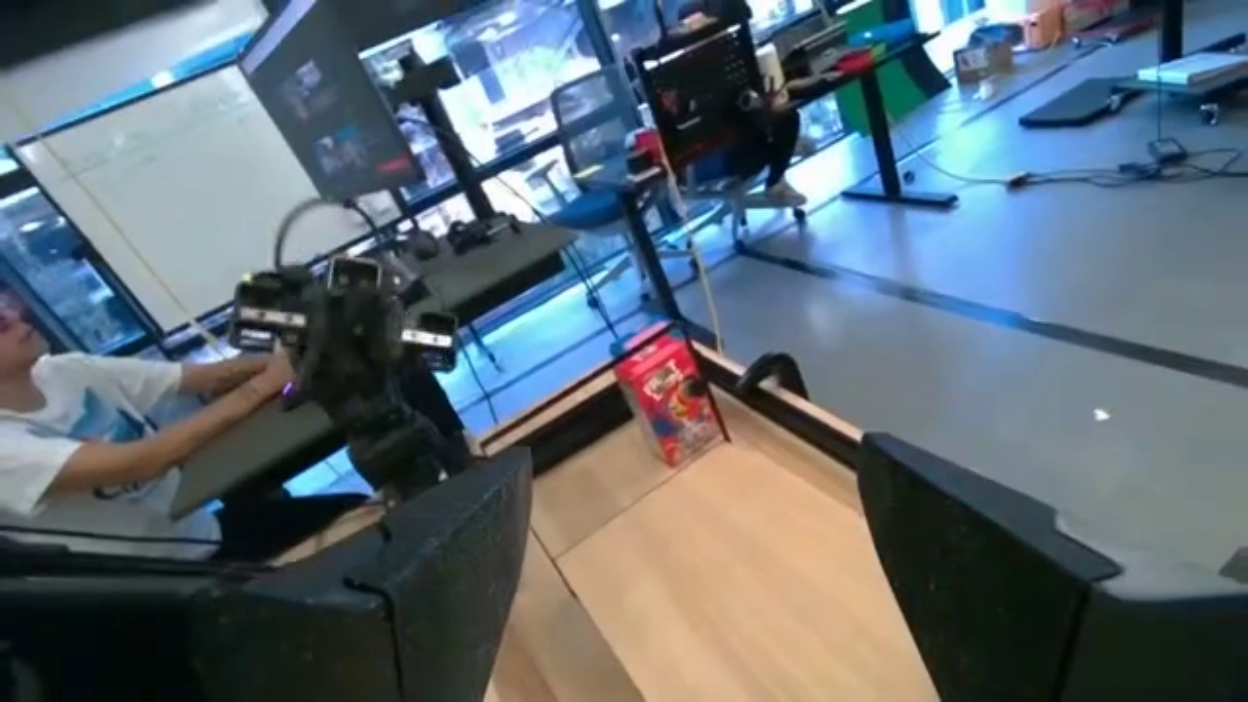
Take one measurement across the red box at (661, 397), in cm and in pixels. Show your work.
Actual span: about 8.0 cm
Edge pixels: (634, 411), (700, 378)
Span in the image = sqrt((700 - 634)^2 + (411 - 378)^2) = 74 px
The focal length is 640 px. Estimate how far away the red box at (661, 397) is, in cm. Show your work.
Depth = focal length * actual span / span in the image = 640 * 8.0 / 74 = 69.2 cm
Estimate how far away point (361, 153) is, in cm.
112.8
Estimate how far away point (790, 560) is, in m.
0.467
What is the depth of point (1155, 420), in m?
1.597
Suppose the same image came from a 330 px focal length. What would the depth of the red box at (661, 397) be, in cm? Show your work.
Depth = focal length * actual span / span in the image = 330 * 8.0 / 74 = 35.7 cm
